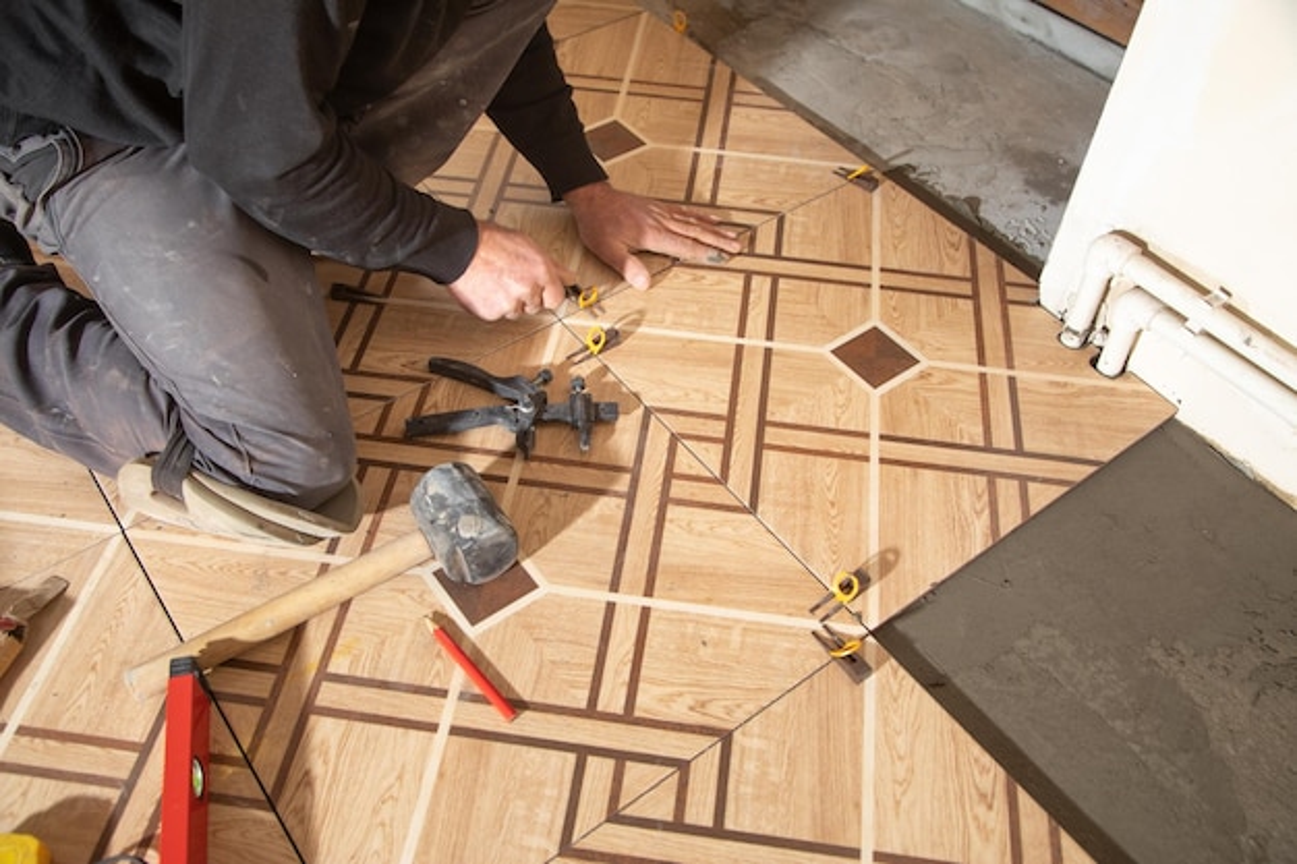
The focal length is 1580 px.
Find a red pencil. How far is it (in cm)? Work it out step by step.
Pixel: (473, 672)
Endpoints: (425, 618), (512, 720)
Span in the image = √((512 - 425)² + (720 - 618)²) = 134 px
Real span ≈ 11.7 cm
Distance = focal length × real span / span in the image = 1580 × 11.7 / 134 = 138.0 cm
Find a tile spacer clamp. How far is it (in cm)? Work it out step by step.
Pixel: (514, 411)
Endpoints: (411, 417), (618, 413)
Span in the image = √((618 - 411)² + (417 - 413)²) = 207 px
Real span ≈ 20.4 cm
Distance = focal length × real span / span in the image = 1580 × 20.4 / 207 = 155.7 cm
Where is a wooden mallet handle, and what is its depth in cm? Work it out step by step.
Pixel: (284, 612)
Endpoints: (129, 686), (427, 541)
Span in the image = √((427 - 129)² + (686 - 541)²) = 331 px
Real span ≈ 29.4 cm
Distance = focal length × real span / span in the image = 1580 × 29.4 / 331 = 140.3 cm
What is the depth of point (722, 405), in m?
1.601
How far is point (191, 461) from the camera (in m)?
1.425
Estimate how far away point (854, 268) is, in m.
1.743
